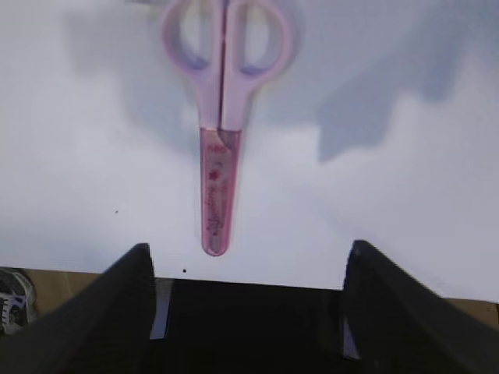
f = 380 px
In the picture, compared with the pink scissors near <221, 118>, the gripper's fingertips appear lower.
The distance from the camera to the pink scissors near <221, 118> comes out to 6.5 inches.
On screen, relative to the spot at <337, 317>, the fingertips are higher.
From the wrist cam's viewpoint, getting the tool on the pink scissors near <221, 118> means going up.
